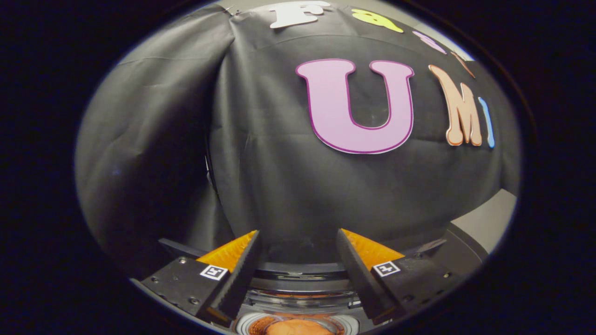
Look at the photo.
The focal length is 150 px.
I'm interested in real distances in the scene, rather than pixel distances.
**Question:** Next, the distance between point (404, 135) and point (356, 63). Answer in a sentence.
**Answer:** That's roughly 24.2 cm.

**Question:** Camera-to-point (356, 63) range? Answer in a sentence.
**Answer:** It's about 26.9 cm away.

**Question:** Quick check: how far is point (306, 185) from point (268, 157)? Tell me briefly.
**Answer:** About 12.0 cm apart.

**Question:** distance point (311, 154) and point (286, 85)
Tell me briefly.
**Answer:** Around 21.3 cm, point to point.

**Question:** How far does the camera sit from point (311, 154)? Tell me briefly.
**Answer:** Close to 35.5 cm.

